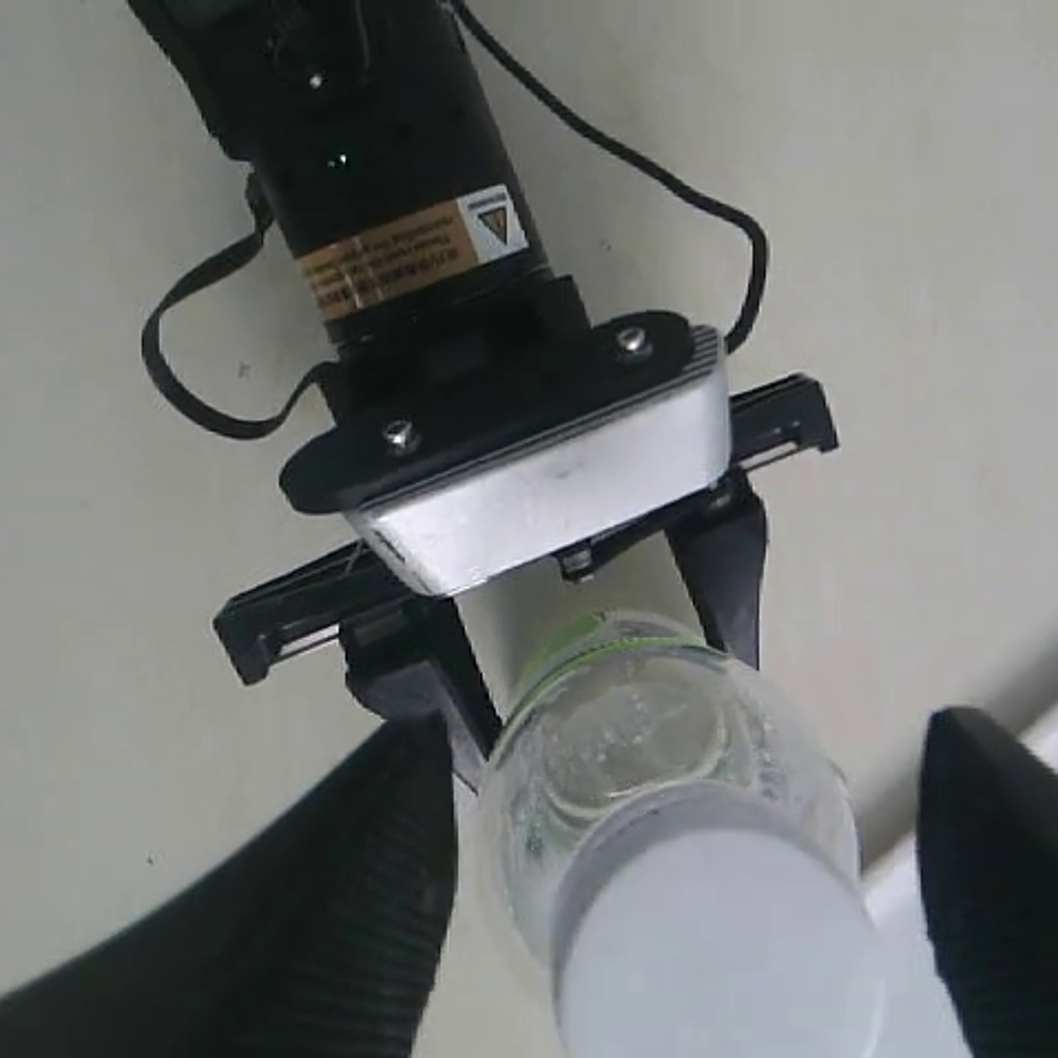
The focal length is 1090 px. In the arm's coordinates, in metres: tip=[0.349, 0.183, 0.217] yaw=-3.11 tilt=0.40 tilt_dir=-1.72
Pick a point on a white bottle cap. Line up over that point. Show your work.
White bottle cap: at (729, 966)
Spot straight below the gripper: (654, 711)
Offset right in the picture ≈ 0.005 m
Offset up in the picture ≈ -0.021 m
Picture right, in the arm's axes = (cos(yaw), sin(yaw)) = (cos(-3.11), sin(-3.11)) = (-1.000, -0.032)
Picture up, in the arm's axes = (-sin(yaw), cos(yaw)) = (0.032, -1.000)
Move = offset right × picture right + offset up × picture up = 0.005 × (-1.000, -0.032) + (-0.021) × (0.032, -1.000) = (-0.006, 0.021) m
Goal = tip + move = (0.349, 0.183) + (-0.006, 0.021) = (0.343, 0.204) m
Length of the move = √((-0.006)² + 0.021²) = 0.022 m
Already lined up (within 0.02 m)? 0.022 ≥ 0.02, so no
